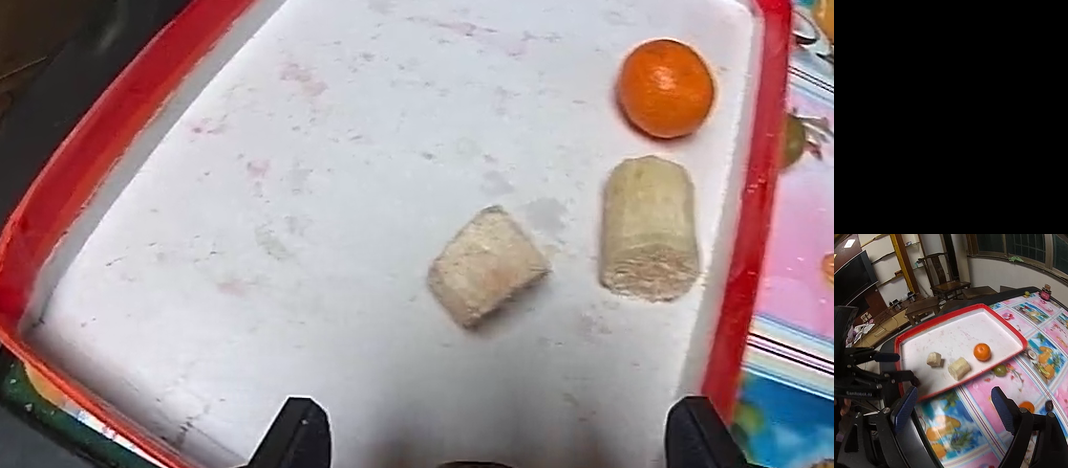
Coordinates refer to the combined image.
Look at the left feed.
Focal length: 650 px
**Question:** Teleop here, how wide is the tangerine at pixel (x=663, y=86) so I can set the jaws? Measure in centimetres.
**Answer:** About 3.7 cm

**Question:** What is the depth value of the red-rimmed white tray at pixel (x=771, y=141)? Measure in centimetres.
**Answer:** About 22.1 cm

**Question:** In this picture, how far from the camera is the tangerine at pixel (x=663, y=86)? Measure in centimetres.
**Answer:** About 21.7 cm

